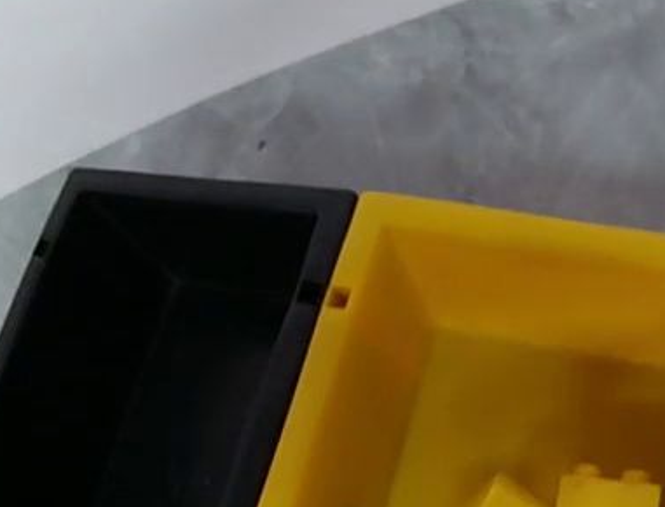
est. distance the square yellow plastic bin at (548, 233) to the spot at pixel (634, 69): 152 mm.
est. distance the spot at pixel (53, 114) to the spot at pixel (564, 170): 254 mm.
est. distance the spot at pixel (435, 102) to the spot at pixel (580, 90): 66 mm.
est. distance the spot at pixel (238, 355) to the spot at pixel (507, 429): 113 mm.
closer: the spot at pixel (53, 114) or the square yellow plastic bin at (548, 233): The square yellow plastic bin at (548, 233).
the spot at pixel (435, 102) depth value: 328 mm.
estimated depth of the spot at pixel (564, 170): 292 mm.
